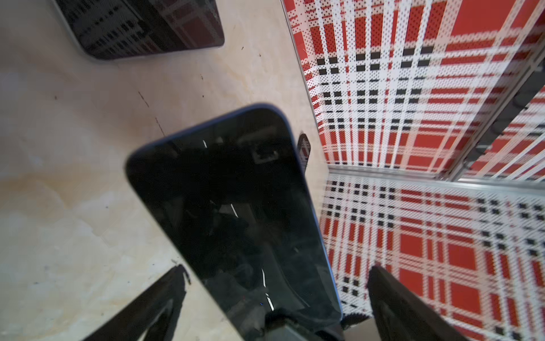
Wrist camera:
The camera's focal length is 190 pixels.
Question: The dark screen at (x=236, y=212): more than 5 inches from the lens or not? Answer yes or no.
Answer: No

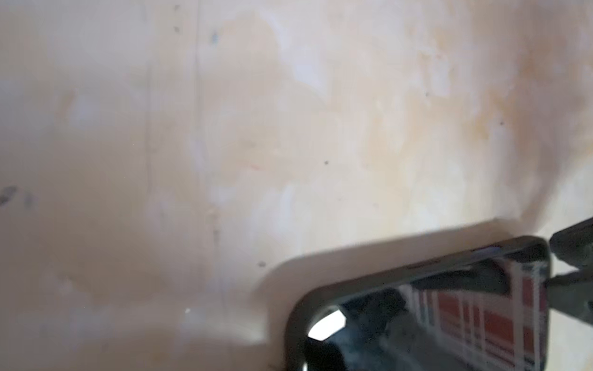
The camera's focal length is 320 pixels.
Question: The black phone case at (x=413, y=273): more than 6.8 inches from the lens or not? Answer yes or no.
Answer: No

